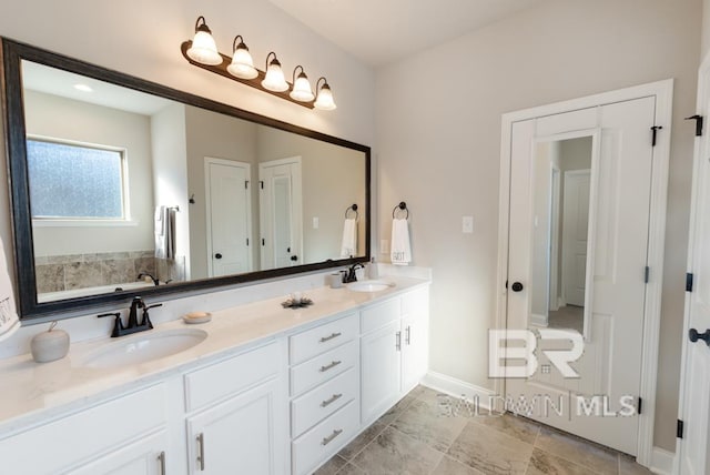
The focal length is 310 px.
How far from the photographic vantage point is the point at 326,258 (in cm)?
241

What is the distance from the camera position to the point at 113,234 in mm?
1385

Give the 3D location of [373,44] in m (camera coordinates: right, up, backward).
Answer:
(0.14, 1.48, -2.41)

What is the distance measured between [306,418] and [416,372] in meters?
1.14

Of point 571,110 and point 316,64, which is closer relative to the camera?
point 571,110

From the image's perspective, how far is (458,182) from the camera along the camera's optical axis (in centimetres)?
236

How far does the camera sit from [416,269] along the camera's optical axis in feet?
8.57

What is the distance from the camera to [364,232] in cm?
272

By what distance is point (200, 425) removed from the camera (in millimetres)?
1183

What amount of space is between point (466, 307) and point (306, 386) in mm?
1365

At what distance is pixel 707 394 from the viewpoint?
1235 millimetres

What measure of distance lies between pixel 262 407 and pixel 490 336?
1638mm

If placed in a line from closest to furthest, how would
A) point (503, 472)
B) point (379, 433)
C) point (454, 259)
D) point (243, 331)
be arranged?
point (243, 331)
point (503, 472)
point (379, 433)
point (454, 259)

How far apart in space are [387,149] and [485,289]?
140cm

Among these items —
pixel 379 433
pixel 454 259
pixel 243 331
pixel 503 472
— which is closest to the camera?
pixel 243 331

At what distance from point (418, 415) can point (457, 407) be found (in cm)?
31

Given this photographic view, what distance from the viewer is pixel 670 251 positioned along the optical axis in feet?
5.35

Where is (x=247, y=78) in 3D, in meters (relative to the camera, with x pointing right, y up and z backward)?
(-0.60, 0.89, -1.74)

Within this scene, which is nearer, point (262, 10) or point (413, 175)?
point (262, 10)

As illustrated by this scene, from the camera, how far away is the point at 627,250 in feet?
5.74

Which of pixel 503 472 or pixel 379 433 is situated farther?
pixel 379 433

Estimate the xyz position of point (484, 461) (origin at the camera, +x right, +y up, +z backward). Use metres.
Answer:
(0.74, -1.27, -1.79)

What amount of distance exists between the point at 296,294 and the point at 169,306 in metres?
0.67
